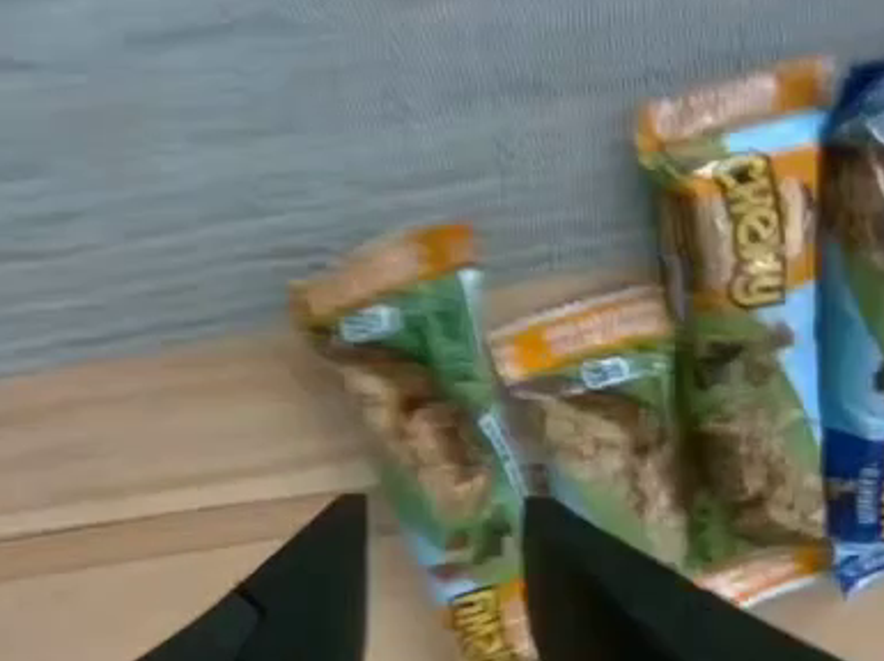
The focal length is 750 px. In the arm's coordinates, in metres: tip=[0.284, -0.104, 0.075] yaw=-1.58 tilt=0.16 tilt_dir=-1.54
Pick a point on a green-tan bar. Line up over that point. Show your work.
Green-tan bar: pixel (442, 455)
Going straight down, the gripper lands at: (389, 403)
Gap right in the image ≈ 0.011 m
Gap up in the image ≈ -0.012 m
Image right, in the arm's axes = (cos(yaw), sin(yaw)) = (cos(-1.58), sin(-1.58)) = (-0.009, -1.000)
Image up, in the arm's axes = (-sin(yaw), cos(yaw)) = (1.000, -0.009)
Move = gap right * image right + gap up * image up = 0.011 * (-0.009, -1.000) + (-0.012) * (1.000, -0.009) = (-0.012, -0.011) m
Target = tip + move = (0.284, -0.104) + (-0.012, -0.011) = (0.272, -0.115) m
Length of the move = sqrt((-0.012)^2 + (-0.011)^2) = 0.016 m
Lined up before the move (within 0.02 m)? 0.016 < 0.02, so yes
